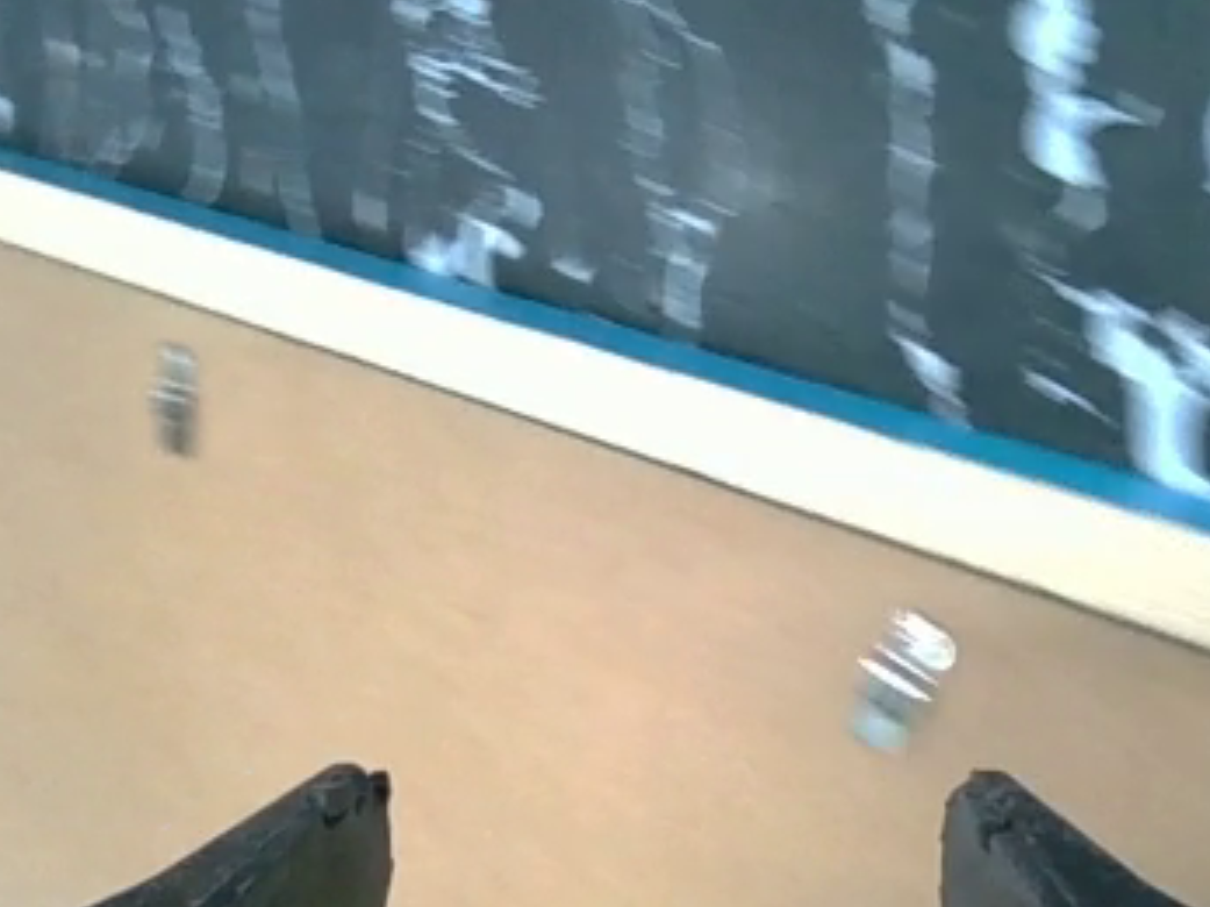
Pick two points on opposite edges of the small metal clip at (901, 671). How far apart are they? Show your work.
Real span ≈ 2.3 cm
Edges: (861, 739), (931, 622)
Apparent span = √((931 - 861)² + (739 - 622)²) = 136 px
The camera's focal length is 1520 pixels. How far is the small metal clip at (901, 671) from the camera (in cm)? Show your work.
Distance = focal length × real span / apparent span = 1520 × 2.3 / 136 = 25.7 cm
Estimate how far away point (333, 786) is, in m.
0.14
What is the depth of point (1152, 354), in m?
0.22
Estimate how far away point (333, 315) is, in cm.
29.3
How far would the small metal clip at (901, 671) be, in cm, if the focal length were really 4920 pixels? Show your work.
Distance = focal length × real span / apparent span = 4920 × 2.3 / 136 = 83.2 cm
